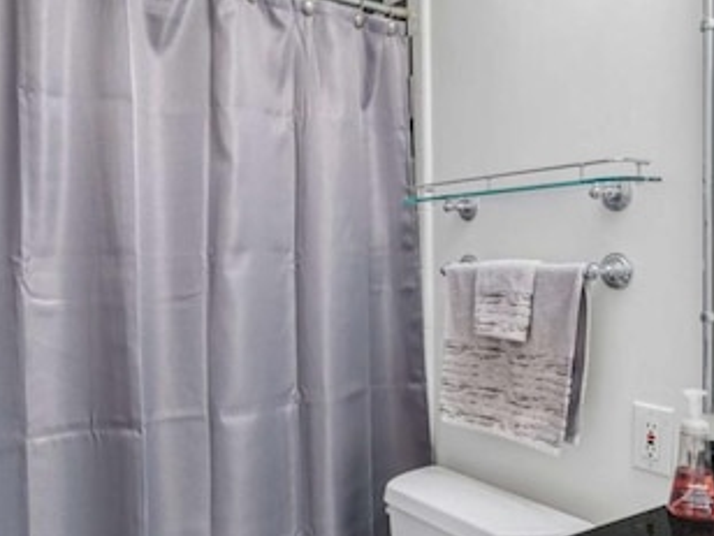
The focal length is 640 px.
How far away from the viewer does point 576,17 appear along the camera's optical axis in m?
1.33

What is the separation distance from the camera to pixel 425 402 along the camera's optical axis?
1.74 metres

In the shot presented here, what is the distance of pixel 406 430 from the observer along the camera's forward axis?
1.71 meters

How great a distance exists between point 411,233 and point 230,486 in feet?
2.61

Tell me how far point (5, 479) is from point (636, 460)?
1211 millimetres

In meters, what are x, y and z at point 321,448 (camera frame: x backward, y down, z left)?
(-1.58, 0.45, 0.09)

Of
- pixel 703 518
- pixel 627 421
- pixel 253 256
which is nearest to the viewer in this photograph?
pixel 703 518

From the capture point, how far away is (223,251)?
148 centimetres

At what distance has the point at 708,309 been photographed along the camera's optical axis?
1.10 m

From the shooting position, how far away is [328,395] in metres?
1.59

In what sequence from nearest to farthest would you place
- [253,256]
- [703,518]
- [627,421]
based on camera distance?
1. [703,518]
2. [627,421]
3. [253,256]

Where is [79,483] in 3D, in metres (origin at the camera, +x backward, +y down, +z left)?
(-1.31, 0.44, 0.57)

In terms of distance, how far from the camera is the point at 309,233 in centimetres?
160

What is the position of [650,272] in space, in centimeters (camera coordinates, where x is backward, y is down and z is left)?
(-120, 1, -55)

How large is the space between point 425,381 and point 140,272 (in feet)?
2.65

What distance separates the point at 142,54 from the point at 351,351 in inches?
33.8

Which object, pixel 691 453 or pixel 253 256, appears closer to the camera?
pixel 691 453

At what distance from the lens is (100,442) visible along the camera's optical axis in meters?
1.33

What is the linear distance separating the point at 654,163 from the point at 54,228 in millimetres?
1173

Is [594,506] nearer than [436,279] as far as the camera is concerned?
Yes

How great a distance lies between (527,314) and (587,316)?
0.38ft

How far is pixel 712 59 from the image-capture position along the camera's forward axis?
3.58 ft

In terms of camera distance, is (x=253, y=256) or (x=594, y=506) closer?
(x=594, y=506)
